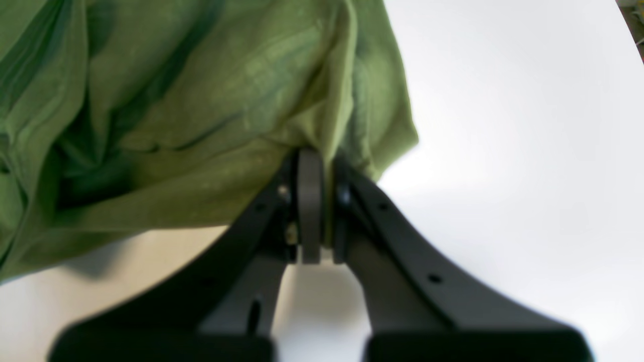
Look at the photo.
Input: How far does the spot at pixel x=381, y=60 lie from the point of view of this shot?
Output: ~0.117 meters
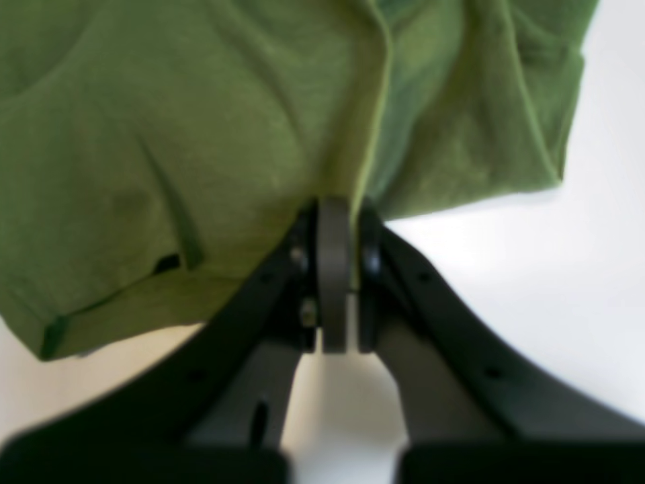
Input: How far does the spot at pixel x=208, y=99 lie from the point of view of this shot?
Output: ~0.136 meters
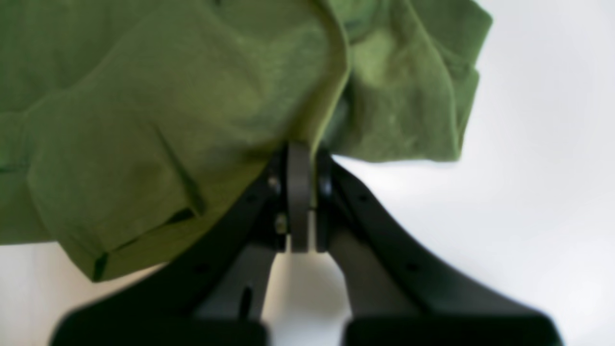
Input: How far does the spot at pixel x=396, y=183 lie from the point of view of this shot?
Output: ~0.142 meters
